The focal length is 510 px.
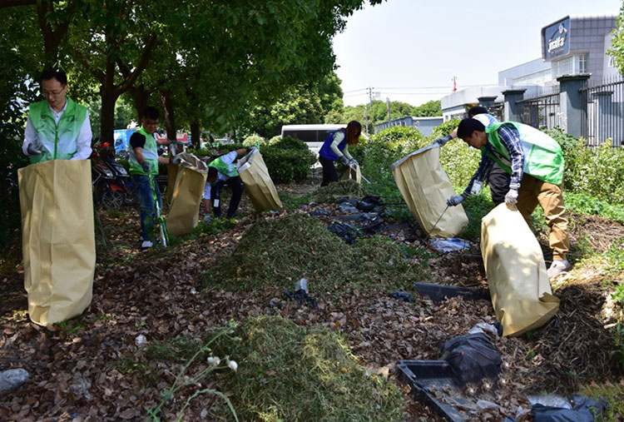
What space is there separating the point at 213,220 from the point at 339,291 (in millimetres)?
3226

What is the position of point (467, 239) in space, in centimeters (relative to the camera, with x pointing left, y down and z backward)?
(-167, 30, -552)

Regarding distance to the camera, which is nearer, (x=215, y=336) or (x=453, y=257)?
(x=215, y=336)

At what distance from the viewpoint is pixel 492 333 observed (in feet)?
11.6

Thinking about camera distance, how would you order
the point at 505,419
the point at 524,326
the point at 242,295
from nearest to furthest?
1. the point at 505,419
2. the point at 524,326
3. the point at 242,295

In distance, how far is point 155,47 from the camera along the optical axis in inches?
384

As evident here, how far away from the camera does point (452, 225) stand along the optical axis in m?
5.55

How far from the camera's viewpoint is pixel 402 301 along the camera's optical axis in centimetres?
411

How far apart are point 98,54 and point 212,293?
915 cm

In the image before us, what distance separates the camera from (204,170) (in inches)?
235

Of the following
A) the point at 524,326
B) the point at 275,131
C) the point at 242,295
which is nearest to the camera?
the point at 524,326

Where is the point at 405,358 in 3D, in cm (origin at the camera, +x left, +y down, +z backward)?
(-61, 96, -332)

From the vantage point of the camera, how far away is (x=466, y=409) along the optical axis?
9.27 ft

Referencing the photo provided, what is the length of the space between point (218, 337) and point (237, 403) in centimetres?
51

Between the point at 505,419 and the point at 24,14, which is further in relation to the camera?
the point at 24,14

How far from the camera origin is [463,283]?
14.8 ft

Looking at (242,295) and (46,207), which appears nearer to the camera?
(46,207)

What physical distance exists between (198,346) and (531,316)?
2136 mm

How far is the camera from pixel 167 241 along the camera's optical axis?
5.96 m

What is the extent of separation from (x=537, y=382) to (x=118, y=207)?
7823 millimetres

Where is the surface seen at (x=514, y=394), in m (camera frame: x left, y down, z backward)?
(-1.19, 1.08, -3.00)

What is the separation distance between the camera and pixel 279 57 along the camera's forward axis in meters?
4.81

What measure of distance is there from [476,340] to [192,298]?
2.18 metres
